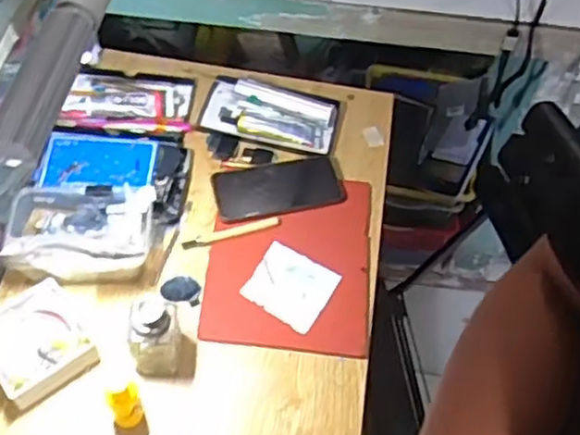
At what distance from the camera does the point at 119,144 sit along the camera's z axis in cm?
92.7

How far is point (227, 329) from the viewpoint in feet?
2.733

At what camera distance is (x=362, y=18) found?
3.321ft

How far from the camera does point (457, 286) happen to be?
1.587m

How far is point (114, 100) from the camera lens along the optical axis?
958 mm

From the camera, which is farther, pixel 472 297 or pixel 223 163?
pixel 472 297

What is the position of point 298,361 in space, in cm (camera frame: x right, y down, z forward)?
(0.9, 16.3, 81.7)

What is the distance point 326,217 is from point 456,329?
788 mm

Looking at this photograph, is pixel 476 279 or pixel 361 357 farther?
pixel 476 279

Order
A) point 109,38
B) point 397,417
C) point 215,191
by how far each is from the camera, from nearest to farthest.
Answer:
point 215,191 → point 397,417 → point 109,38

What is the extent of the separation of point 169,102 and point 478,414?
0.683 m

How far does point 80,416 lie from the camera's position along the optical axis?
2.532 feet

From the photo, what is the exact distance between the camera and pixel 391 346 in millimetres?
1090

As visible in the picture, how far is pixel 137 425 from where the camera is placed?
2.526ft

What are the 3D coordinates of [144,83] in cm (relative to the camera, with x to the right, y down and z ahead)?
(-20.7, -19.1, 100.3)

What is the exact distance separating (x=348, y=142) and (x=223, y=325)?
31.2cm

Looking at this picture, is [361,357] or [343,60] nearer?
[361,357]

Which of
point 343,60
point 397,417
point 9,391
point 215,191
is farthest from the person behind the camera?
point 343,60

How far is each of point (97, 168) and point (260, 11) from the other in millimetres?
331

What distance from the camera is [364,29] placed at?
103.0 centimetres

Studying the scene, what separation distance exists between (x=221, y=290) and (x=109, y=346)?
0.474ft

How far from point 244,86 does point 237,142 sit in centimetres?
9.2

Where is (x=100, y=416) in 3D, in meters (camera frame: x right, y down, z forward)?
(-0.205, 0.214, 0.773)
